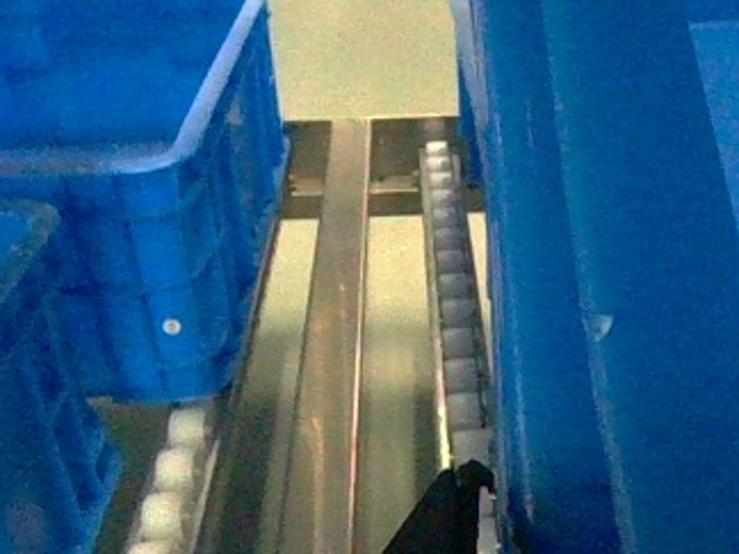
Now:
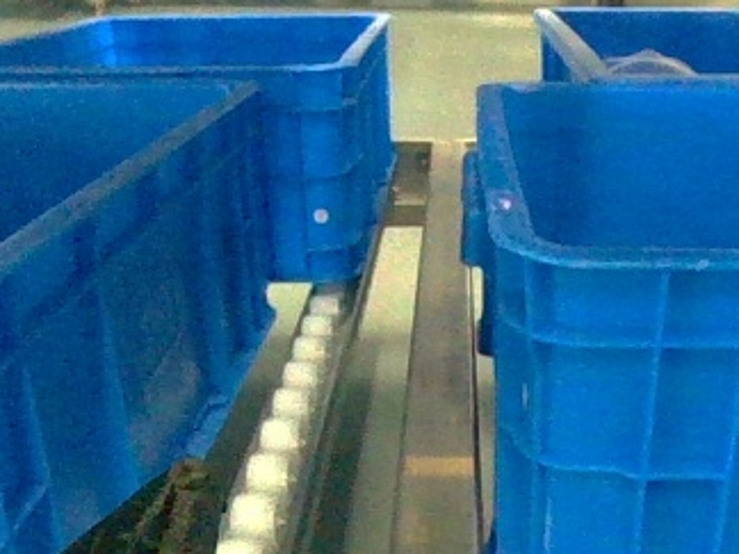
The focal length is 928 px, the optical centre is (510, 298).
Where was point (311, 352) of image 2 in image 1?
[165, 516]
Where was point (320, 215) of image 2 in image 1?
[171, 326]
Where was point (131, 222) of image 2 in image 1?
out of view
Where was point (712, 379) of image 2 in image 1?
out of view
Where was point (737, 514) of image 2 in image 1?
out of view
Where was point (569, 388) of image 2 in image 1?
out of view
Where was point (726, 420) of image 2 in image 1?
out of view
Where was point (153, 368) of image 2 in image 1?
out of view
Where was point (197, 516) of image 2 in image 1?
on the gripper
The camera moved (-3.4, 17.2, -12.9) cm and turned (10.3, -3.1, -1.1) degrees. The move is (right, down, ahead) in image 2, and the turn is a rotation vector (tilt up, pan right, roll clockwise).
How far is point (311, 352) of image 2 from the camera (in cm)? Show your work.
Same point in image 1: (165, 516)
Lens distortion: small
Corrected for the turn = (165, 516) rotated by (-10.3, 3.1, 1.1) degrees = (197, 689)
Disparity in y = 689 − 352 = 337 px
Pixels from centre = 689 − 298 = 391 px
Depth = (focal length × move down − pixels from centre × move ahead) / disparity = (928 × 17.2 − 391 × (-12.9)) / 337 = (15961.6 − (-5043.9)) / 337 = 21005.5 / 337 = 62.3 cm
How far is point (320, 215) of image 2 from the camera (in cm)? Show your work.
Same point in image 1: (171, 326)
Lens distortion: small
Corrected for the turn = (171, 326) rotated by (-10.3, 3.1, 1.1) degrees = (218, 488)
Disparity in y = 488 − 215 = 273 px
Pixels from centre = 488 − 298 = 190 px
Depth = (focal length × move down − pixels from centre × move ahead) / disparity = (928 × 17.2 − 190 × (-12.9)) / 273 = (15961.6 − (-2451)) / 273 = 18412.6 / 273 = 67.4 cm
